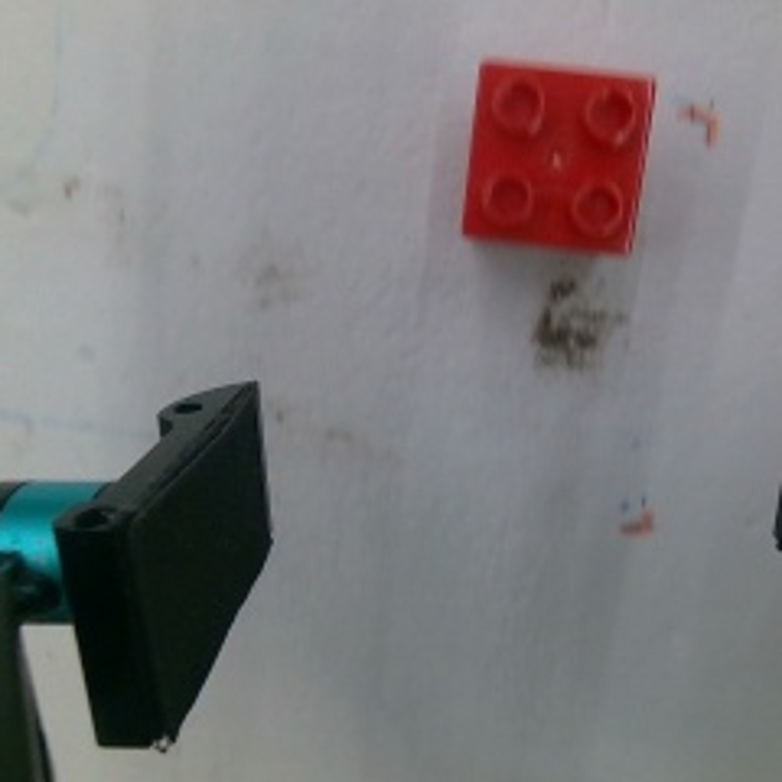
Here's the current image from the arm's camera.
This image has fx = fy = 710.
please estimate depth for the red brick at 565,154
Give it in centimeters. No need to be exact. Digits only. 15
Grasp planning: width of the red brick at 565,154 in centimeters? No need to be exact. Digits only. 4
